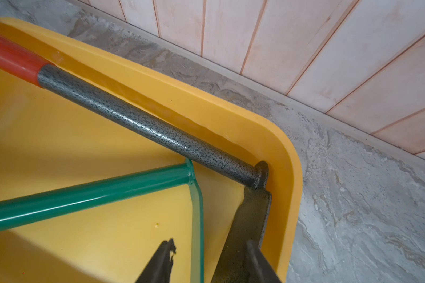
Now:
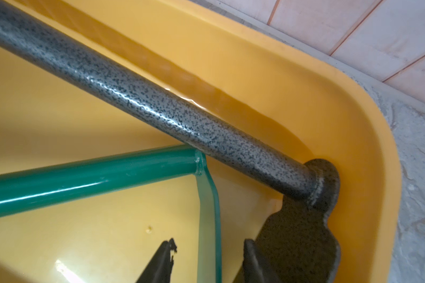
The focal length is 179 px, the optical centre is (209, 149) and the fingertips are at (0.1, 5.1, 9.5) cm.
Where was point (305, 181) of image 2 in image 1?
[253, 174]
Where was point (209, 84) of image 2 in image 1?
[197, 124]
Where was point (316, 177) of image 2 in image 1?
[258, 172]
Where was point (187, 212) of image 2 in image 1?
[183, 211]
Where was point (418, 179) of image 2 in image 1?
[347, 183]
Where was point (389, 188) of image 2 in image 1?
[295, 175]
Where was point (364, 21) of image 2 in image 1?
[302, 76]
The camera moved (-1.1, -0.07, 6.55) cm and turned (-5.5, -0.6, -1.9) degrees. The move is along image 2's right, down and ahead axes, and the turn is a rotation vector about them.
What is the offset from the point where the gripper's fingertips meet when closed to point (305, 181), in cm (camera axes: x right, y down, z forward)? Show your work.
In image 1: (253, 174)
Lens distortion: small
With the camera's turn undone = (253, 174) rotated by (5.5, 0.6, 1.9) degrees = (254, 158)
Disparity in x = 254 - 305 = -51 px
Pixels from centre = 254 - 209 = 45 px
Depth = (focal length × move right - pixels from centre × move ahead) / disparity = (179 × (-1.1) - 45 × 6.55) / (-51) = (-196.9 - 294.75) / (-51) = -491.65 / (-51) = 9.6 cm
Right of the camera ≈ 5.3 cm
Down from the camera ≈ 1.6 cm
Offset = (right, down, depth) - fingertips = (5.3, 1.6, 9.6) - (0.1, 5.1, 9.5) = (5.2, -3.5, 0.1) cm
Between the fingers? no
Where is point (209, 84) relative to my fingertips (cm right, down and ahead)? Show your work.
In image 1: (197, 124)
Lens distortion: small
With the camera's turn undone = (197, 124) rotated by (5.5, 0.6, 1.9) degrees = (200, 106)
Disparity in y = 106 - 84 = 22 px
Pixels from centre = 106 - 149 = -43 px
Depth = (focal length × move down - pixels from centre × move ahead) / disparity = (179 × (-0.07) - (-43) × 6.55) / 22 = (-12.53 - (-281.65)) / 22 = 269.12 / 22 = 12.2 cm
Right of the camera ≈ 0.1 cm
Down from the camera ≈ -4.2 cm
Offset = (right, down, depth) - fingertips = (0.1, -4.2, 12.2) - (0.1, 5.1, 9.5) = (0.0, -9.3, 2.7) cm
Between the fingers? no
